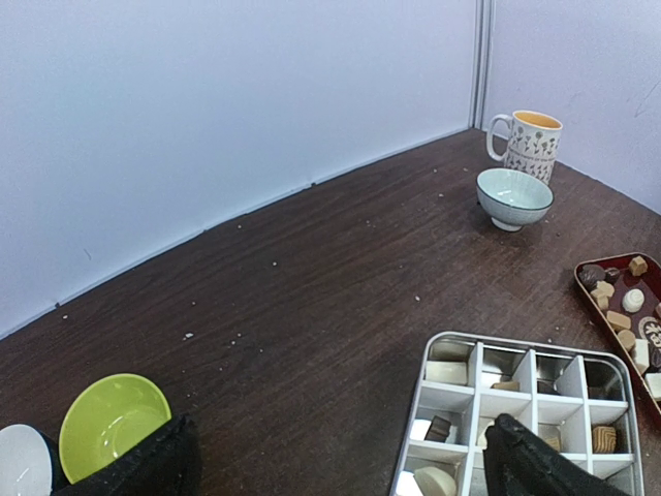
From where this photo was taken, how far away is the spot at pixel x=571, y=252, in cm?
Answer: around 40.6 cm
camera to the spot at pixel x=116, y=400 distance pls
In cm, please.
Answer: around 25.1 cm
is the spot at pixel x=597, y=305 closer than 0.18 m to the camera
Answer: no
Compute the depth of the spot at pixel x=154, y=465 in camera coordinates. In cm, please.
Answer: around 6.6 cm
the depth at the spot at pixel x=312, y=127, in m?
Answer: around 0.552 m
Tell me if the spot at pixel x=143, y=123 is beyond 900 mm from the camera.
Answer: no
